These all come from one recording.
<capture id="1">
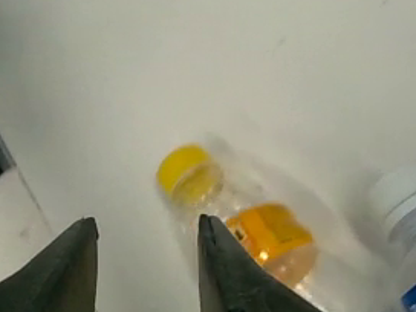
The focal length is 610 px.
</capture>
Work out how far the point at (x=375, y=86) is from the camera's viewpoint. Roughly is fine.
0.33 m
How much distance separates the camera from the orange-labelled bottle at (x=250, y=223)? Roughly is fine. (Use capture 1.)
0.28 m
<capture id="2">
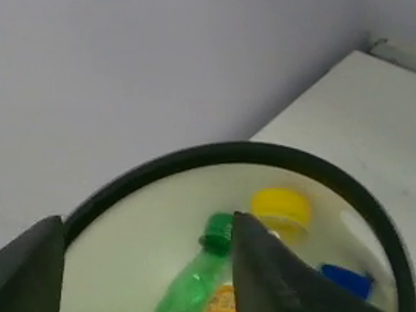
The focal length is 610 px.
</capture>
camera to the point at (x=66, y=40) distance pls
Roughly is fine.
0.52 m
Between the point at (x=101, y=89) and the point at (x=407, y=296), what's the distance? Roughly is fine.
0.39 m
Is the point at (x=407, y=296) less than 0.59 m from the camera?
Yes
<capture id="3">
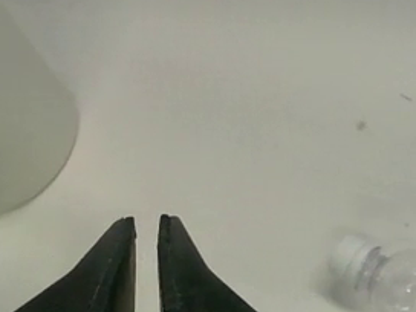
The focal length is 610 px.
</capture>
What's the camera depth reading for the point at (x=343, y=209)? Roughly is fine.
0.46 m
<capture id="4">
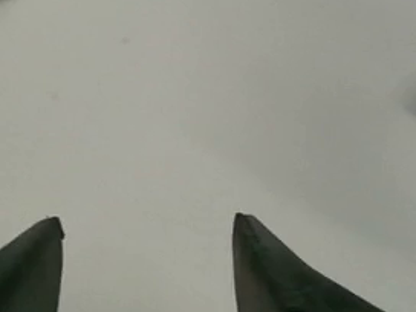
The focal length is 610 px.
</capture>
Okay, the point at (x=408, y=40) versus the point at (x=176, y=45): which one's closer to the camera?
The point at (x=408, y=40)
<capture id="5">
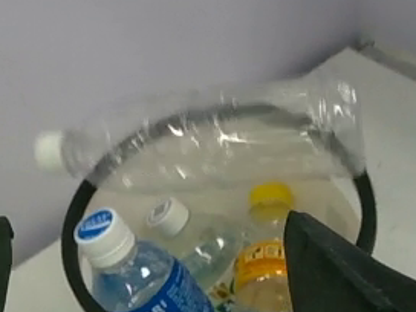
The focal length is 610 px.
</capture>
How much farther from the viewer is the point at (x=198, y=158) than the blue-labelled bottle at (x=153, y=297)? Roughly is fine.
0.10 m
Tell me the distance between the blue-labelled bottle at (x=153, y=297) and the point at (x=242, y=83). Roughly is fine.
0.49 m
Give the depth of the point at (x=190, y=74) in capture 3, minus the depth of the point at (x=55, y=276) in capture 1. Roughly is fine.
0.47 m
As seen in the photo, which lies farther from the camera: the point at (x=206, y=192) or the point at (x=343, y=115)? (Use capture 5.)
The point at (x=206, y=192)
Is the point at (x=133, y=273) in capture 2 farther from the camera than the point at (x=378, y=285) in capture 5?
Yes
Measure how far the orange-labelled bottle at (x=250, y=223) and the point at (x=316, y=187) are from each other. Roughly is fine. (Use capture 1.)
0.06 m
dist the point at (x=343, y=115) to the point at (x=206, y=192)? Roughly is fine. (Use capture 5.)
0.13 m
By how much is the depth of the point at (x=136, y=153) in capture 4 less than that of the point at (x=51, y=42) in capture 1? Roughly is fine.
0.07 m
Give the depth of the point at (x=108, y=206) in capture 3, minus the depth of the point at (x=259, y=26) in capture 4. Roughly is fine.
0.17 m
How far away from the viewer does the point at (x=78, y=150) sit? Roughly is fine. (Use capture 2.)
0.57 m
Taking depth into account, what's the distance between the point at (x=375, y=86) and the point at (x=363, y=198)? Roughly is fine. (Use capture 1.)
0.06 m
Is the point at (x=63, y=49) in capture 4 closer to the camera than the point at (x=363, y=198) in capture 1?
No
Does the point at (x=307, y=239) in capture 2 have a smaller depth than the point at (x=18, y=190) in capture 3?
Yes
